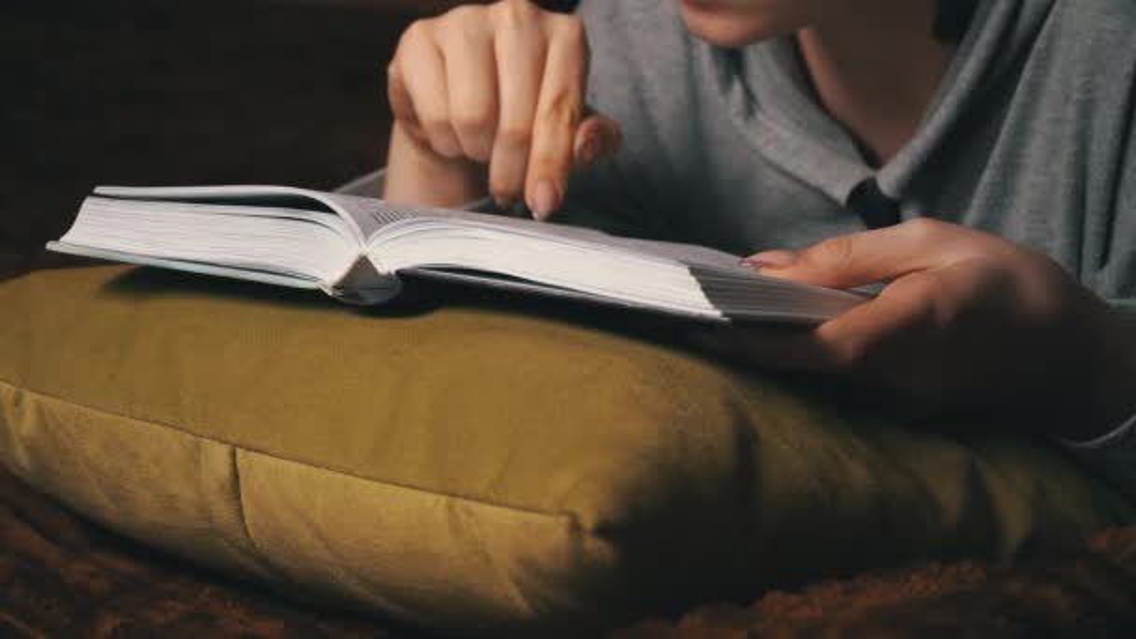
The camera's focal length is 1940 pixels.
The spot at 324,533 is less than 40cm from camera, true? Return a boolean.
false
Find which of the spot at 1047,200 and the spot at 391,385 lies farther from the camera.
the spot at 1047,200
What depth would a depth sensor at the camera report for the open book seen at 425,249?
around 67.7cm
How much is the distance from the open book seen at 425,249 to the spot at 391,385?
around 5.2cm
